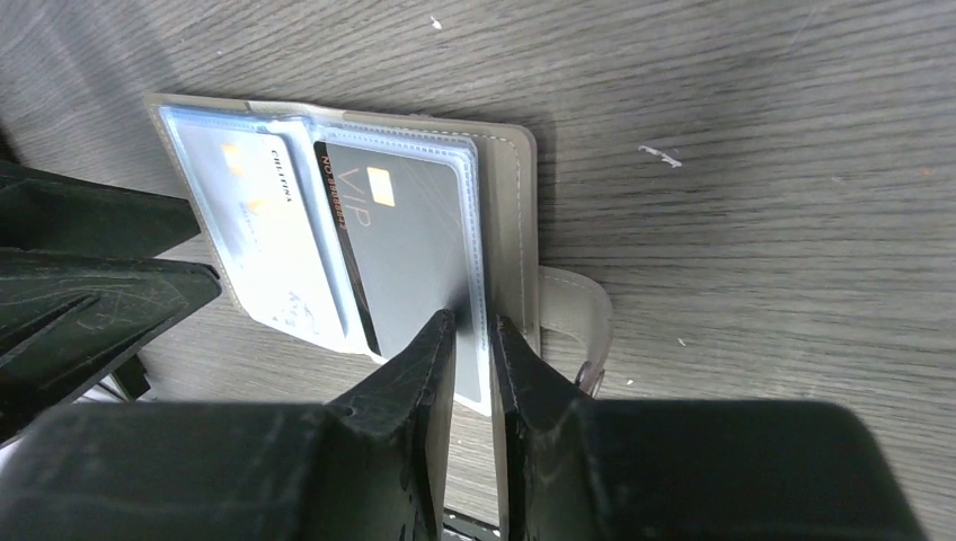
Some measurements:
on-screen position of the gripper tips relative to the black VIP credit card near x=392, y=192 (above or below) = Below.
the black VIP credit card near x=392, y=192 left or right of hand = Left.
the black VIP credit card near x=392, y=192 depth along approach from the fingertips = 24 millimetres.
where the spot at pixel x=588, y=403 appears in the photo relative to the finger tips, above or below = Below.
